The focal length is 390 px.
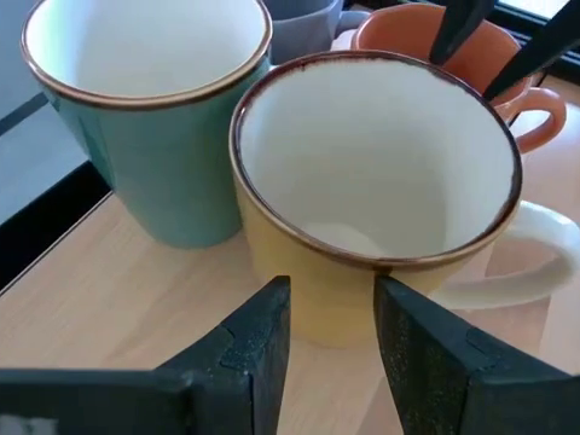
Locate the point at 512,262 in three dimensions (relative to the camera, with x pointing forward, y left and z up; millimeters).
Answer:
(292, -169, -34)

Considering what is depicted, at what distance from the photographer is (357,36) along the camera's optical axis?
0.191 meters

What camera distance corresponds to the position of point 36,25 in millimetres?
148

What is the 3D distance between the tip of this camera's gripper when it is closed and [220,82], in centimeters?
8.0

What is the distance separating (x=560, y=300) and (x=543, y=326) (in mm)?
28

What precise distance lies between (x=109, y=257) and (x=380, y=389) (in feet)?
0.548

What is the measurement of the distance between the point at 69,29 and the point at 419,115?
140mm

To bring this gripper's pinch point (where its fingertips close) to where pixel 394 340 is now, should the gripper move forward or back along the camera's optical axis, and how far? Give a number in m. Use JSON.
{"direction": "back", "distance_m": 0.022}

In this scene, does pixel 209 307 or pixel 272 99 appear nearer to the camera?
pixel 272 99

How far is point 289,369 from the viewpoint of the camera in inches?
7.86

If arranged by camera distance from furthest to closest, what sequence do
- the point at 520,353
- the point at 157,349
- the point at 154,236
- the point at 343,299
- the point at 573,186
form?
the point at 573,186, the point at 154,236, the point at 157,349, the point at 343,299, the point at 520,353

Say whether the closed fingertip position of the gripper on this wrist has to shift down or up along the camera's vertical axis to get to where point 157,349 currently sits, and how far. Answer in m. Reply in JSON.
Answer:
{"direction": "down", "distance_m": 0.048}

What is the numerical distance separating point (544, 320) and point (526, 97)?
16.3cm

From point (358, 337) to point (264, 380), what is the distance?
0.429 ft

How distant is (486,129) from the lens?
0.453 ft

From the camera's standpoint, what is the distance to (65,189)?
0.468m

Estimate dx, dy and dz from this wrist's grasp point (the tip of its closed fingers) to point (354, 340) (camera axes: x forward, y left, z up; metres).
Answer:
(0.079, -0.020, -0.039)

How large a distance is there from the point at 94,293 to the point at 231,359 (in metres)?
0.185

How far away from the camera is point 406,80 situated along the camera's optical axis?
5.84 inches

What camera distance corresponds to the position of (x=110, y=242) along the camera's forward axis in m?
0.233

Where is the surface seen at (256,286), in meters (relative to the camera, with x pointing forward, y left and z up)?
(0.223, 0.019, -0.040)

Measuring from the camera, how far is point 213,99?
136 millimetres

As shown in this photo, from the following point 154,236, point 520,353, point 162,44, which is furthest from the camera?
point 154,236

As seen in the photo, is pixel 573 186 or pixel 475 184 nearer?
pixel 475 184

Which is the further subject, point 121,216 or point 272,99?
point 121,216

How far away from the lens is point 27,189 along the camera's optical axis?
1.306 meters

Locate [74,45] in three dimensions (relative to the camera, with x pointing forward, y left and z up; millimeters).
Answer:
(148, 82, 65)
